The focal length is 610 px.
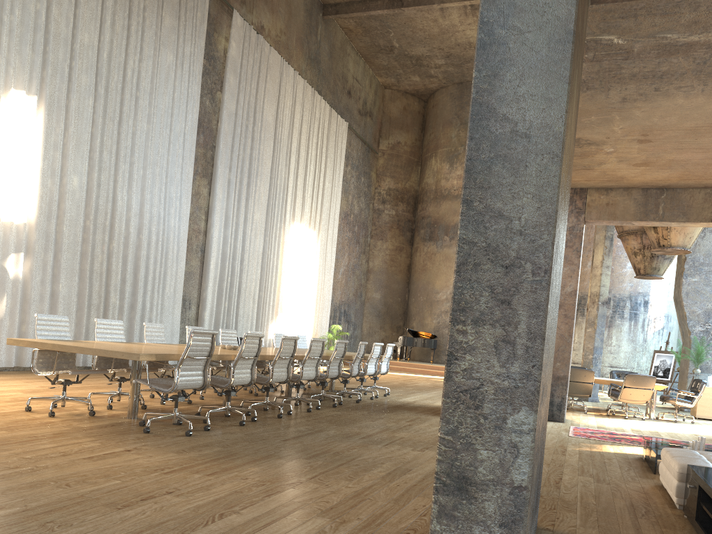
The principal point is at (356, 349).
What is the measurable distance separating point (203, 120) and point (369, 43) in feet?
33.5

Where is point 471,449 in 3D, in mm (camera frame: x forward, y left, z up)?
(2887, -544, -472)

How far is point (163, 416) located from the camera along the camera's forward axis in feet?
19.3

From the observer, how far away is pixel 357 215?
78.7ft

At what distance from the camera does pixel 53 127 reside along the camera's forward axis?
10221 millimetres

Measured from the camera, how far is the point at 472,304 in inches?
114

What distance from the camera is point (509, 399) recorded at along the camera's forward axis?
9.28 ft

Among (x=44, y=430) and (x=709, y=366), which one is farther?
(x=709, y=366)

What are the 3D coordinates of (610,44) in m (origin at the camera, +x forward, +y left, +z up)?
(5.36, -2.24, 2.68)

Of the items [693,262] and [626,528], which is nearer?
[626,528]

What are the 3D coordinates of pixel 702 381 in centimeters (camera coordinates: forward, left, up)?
(1191, -675, -62)

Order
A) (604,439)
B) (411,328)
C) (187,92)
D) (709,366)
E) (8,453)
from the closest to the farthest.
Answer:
(8,453), (604,439), (187,92), (709,366), (411,328)

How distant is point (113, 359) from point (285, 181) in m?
12.0

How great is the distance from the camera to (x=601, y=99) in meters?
6.51

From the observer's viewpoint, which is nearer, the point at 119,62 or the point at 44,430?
the point at 44,430

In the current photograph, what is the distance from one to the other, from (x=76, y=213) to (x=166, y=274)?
2.69 meters

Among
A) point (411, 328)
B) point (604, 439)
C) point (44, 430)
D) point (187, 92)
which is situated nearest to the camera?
point (44, 430)

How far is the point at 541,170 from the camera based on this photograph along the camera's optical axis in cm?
279

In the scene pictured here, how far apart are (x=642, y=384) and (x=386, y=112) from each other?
18.1 meters

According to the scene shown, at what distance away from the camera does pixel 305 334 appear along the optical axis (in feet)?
66.2

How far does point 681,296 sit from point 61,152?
14.2m

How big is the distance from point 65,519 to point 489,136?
9.41 feet

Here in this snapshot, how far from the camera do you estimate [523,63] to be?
2.83 metres
